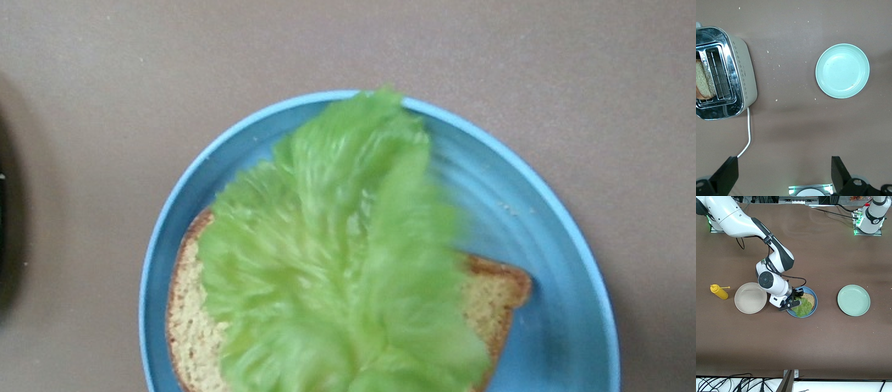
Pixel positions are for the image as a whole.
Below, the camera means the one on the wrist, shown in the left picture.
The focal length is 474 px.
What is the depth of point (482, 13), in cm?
17.3
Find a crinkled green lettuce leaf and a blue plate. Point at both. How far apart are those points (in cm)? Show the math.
Crinkled green lettuce leaf: at (340, 289), depth ≈ 15.6 cm
Blue plate: at (559, 338), depth ≈ 16.3 cm
Difference across the image ≈ 7.8 cm
Depth difference = 16.3 - 15.6 = 0.7 cm
Straight-line distance = √(difference across the image² + depth difference²) = √(7.8² + 0.7²) = 7.8 cm
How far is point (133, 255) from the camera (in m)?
0.25
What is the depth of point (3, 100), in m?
0.28
